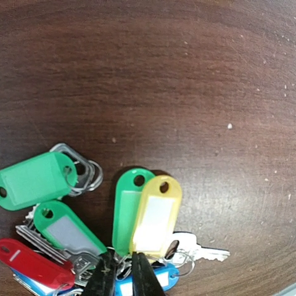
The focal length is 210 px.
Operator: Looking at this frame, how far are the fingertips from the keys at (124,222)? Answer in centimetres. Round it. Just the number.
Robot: 2
